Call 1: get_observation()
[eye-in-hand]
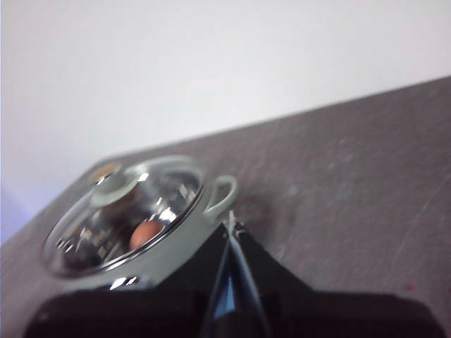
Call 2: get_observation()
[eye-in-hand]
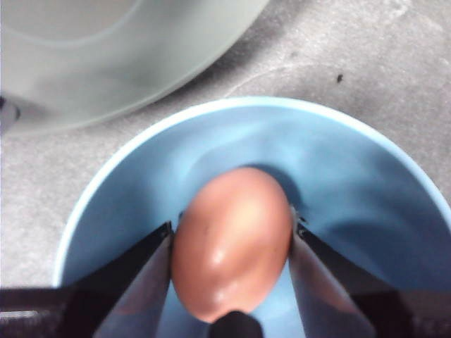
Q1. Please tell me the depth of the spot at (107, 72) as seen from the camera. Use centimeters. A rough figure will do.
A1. 13 cm

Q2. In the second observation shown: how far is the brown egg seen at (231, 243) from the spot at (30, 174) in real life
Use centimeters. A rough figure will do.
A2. 11 cm

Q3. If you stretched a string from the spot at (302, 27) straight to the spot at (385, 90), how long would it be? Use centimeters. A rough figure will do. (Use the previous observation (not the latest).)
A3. 23 cm

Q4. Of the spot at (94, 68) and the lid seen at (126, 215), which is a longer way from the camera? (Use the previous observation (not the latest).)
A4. The spot at (94, 68)

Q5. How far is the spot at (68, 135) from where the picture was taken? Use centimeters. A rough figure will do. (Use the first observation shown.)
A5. 109 cm

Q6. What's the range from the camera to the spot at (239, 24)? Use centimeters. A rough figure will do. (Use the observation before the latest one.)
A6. 73 cm

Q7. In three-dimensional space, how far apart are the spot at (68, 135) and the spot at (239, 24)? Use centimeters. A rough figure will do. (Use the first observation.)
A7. 71 cm

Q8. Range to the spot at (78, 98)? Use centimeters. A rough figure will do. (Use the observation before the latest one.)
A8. 98 cm

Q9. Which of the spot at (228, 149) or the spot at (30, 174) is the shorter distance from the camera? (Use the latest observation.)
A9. The spot at (228, 149)

